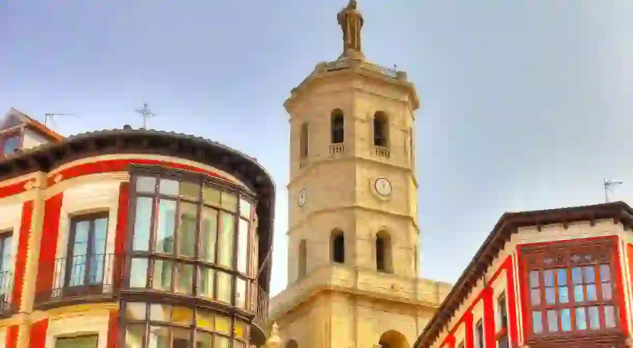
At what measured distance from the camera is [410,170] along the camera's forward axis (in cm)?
6562

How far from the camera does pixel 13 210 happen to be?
33.0 meters

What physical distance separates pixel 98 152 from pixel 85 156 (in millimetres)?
442

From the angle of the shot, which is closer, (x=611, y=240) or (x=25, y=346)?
(x=25, y=346)

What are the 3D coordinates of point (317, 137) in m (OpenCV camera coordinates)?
(0.05, -2.31, 66.31)

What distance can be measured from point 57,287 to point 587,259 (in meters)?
17.8

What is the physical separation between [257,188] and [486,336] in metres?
11.1

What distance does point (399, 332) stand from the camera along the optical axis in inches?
2376

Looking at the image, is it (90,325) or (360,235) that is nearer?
(90,325)

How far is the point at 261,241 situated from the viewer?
37.0 metres

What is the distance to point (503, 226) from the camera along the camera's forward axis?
37438 millimetres

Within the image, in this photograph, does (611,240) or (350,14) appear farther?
(350,14)

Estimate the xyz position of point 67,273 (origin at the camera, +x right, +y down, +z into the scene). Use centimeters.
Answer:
(-728, 291, 3088)

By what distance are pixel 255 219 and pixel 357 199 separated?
29713 millimetres

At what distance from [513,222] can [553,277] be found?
2342mm

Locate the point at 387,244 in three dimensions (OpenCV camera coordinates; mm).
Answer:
(4293, 4277, 64062)

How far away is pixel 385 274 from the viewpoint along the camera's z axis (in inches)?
2419

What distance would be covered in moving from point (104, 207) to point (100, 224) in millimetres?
578

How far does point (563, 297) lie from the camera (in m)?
36.1

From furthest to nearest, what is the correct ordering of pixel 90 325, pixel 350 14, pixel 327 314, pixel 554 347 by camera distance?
pixel 350 14
pixel 327 314
pixel 554 347
pixel 90 325

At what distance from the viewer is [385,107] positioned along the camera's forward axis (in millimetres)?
67125

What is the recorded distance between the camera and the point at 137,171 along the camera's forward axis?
31.4m

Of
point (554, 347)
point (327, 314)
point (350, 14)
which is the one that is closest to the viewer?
point (554, 347)
